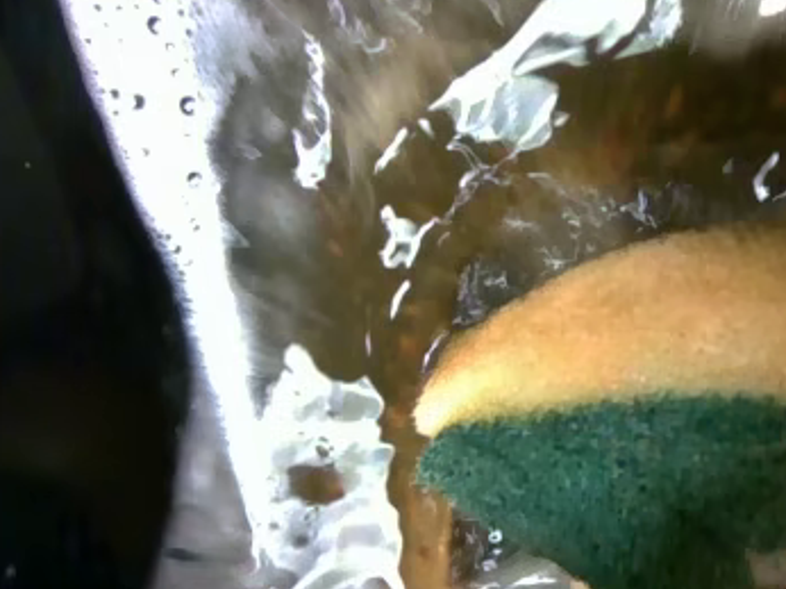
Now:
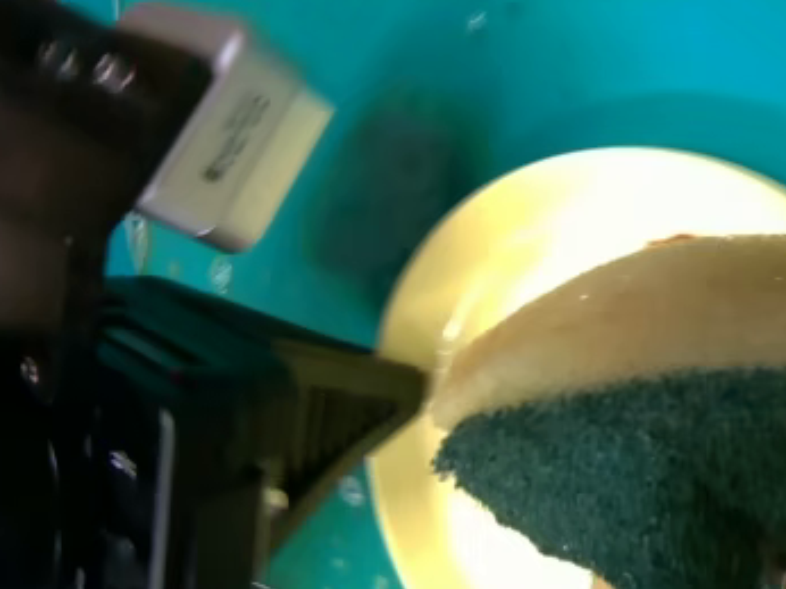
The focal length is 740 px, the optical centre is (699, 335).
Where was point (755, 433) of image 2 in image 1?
moved
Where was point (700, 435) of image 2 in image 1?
moved
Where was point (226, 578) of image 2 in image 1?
moved
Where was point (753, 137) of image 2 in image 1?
out of view
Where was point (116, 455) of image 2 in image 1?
out of view
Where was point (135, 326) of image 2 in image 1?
out of view
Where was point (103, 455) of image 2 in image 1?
out of view
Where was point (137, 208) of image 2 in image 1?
moved
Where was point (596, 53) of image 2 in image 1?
out of view
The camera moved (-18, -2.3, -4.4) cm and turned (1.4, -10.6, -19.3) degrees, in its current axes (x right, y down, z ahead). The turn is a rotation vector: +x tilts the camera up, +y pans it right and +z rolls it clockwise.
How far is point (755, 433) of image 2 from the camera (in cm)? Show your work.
Same point in image 1: it moved, so can't triangulate
Estimated depth: about 7.7 cm
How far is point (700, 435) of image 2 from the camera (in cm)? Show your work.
Same point in image 1: it moved, so can't triangulate
Estimated depth: about 7.7 cm
